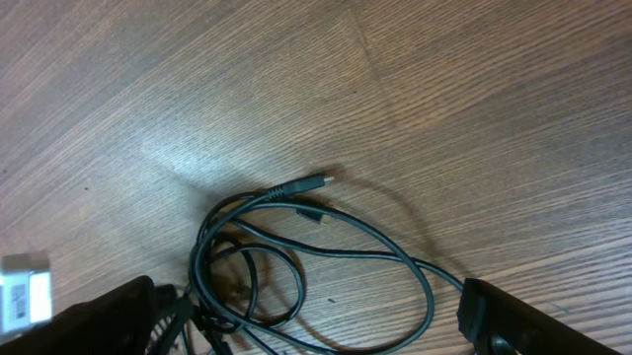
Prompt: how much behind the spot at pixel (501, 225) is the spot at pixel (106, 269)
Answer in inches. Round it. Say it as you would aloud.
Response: five inches

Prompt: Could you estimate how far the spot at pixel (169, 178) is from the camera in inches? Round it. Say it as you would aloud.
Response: twelve inches

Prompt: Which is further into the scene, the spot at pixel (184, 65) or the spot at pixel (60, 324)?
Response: the spot at pixel (184, 65)

